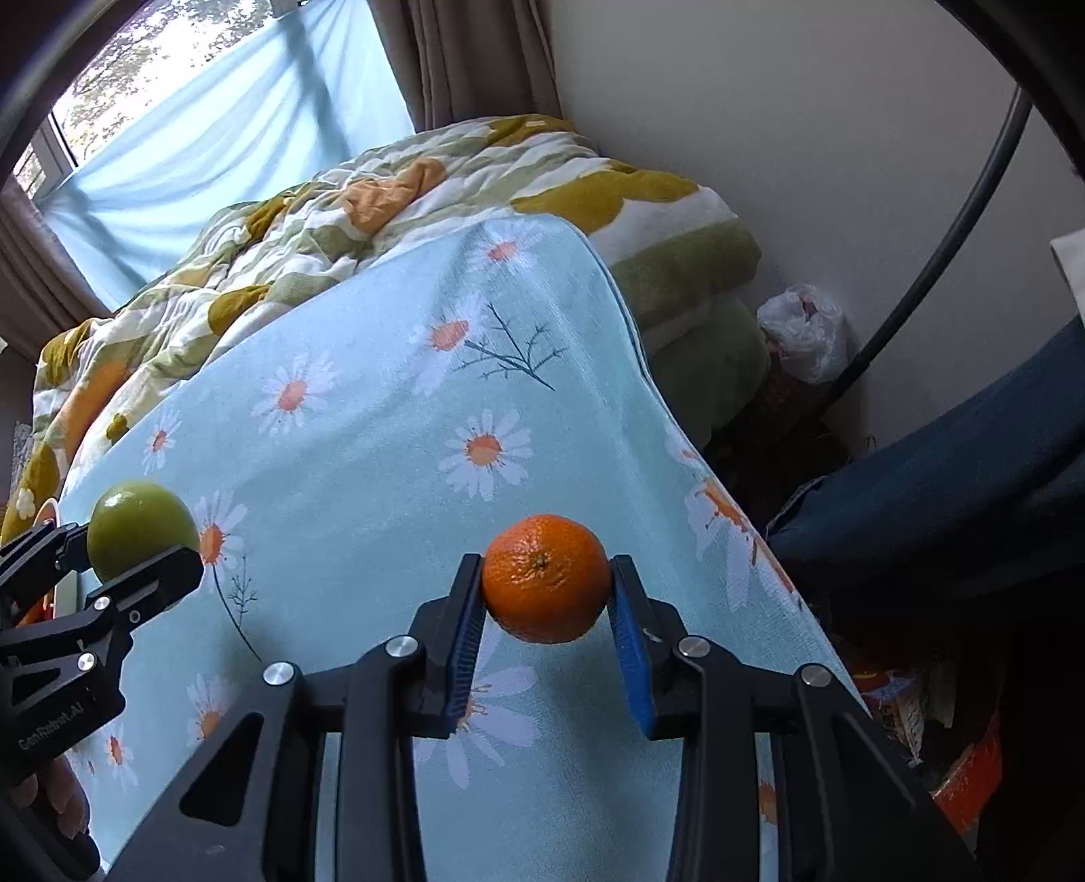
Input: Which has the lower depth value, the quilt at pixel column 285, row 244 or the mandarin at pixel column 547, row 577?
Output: It looks like the mandarin is nearer.
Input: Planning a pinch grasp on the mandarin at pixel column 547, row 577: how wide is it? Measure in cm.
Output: Looks like 3.4 centimeters.
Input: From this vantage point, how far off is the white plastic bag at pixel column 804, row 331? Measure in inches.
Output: Roughly 19.9 inches from the viewpoint.
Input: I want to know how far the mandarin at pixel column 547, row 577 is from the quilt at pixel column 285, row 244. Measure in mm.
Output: Just about 929 millimeters.
